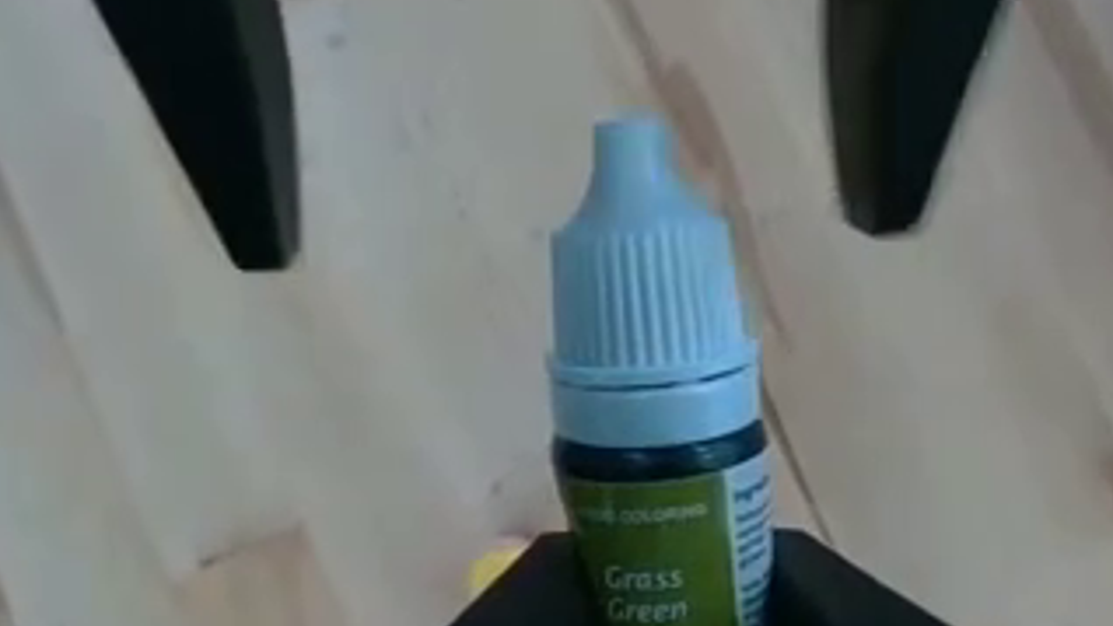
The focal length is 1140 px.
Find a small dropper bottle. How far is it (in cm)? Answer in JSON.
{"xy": [652, 365], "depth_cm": 8.9}
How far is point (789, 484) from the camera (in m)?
0.321
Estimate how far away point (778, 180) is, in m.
0.328
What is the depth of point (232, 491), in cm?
32.7
